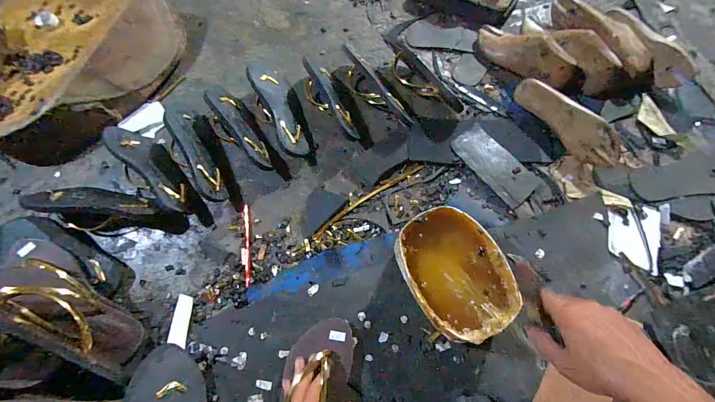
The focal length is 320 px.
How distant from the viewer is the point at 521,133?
642mm

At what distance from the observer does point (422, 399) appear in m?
0.480

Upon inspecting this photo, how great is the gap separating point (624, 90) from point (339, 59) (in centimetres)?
59.9

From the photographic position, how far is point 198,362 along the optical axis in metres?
0.498

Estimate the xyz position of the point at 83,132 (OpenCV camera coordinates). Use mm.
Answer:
(-577, -144, 683)

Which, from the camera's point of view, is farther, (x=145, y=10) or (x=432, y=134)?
(x=145, y=10)

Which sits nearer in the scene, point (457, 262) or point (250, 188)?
point (457, 262)

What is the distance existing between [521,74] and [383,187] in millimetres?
394

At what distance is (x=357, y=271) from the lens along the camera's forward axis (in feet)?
1.828

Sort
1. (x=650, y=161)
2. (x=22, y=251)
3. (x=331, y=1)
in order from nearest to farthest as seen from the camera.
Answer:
(x=22, y=251) < (x=650, y=161) < (x=331, y=1)

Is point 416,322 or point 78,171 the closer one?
point 416,322

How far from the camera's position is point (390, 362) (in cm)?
50.1

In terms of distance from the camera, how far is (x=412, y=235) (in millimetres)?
500

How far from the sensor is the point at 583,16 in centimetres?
67.1

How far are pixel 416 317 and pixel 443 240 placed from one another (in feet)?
0.453

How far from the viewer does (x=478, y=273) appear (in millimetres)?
476

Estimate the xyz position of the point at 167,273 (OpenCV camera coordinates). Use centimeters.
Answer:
(-34.1, 13.1, 58.2)

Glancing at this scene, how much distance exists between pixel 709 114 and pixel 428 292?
0.714m

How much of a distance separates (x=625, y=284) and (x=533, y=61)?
1.506ft

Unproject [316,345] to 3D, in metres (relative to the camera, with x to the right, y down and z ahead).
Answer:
(-0.062, 0.220, 0.491)

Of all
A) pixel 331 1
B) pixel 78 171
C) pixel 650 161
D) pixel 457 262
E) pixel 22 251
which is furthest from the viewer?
pixel 331 1

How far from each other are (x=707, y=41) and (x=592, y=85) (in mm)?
321

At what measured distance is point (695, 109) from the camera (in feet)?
2.174
